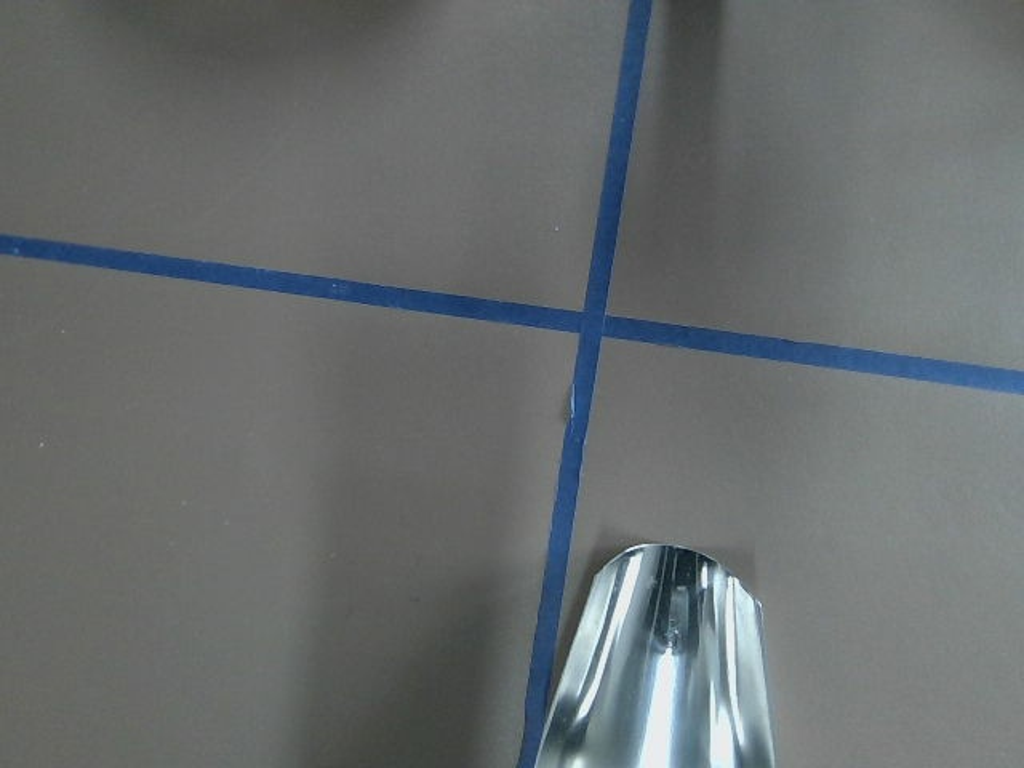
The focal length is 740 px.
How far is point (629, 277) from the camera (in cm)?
33.8
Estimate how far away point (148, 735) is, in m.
0.357
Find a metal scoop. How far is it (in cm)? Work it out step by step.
Location: (663, 679)
Edge pixels: (568, 656), (762, 656)
Size in pixels = 762 - 568 = 194 px
Actual size: about 8.3 cm
Distance from the camera = focal length * actual size / size in pixels = 740 * 8.3 / 194 = 31.7 cm
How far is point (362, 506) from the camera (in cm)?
34.8
